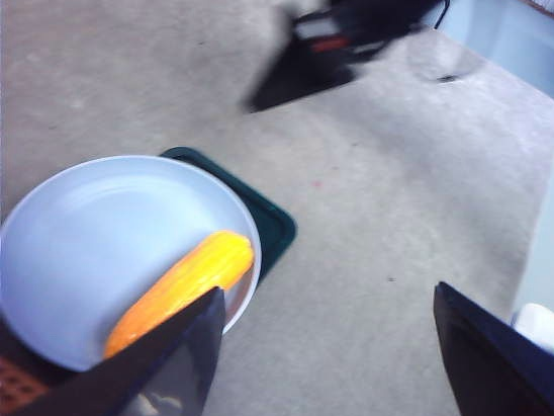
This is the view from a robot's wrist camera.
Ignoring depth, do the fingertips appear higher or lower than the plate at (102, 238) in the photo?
lower
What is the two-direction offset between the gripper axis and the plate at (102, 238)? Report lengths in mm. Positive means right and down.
-205, 116
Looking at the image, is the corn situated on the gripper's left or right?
left
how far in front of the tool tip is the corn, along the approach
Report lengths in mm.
206
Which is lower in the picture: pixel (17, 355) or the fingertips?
pixel (17, 355)
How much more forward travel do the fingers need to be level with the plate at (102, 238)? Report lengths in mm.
265
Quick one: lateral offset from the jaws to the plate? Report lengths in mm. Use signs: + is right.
-205
